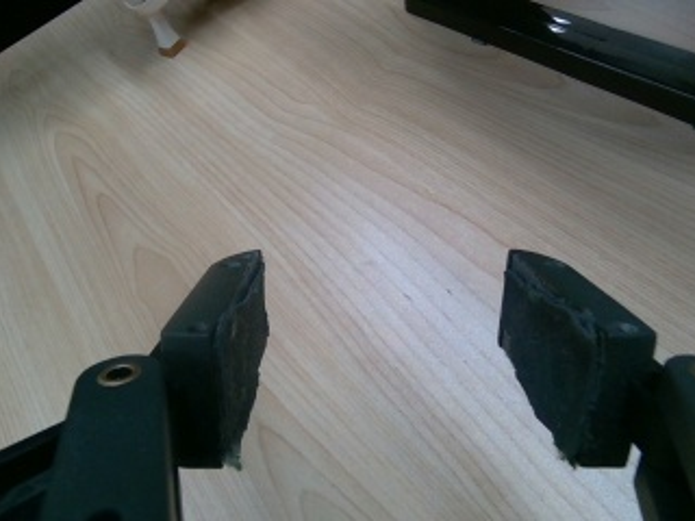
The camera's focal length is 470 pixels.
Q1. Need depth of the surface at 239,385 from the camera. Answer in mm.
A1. Around 77 millimetres

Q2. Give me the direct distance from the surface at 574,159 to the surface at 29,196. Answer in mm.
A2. Around 324 millimetres

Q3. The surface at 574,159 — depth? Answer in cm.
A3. Around 21.9 centimetres

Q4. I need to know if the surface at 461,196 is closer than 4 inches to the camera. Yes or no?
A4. No

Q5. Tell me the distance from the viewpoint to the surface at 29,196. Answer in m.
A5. Around 0.305 metres

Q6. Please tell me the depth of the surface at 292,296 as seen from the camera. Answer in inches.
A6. Around 8.5 inches

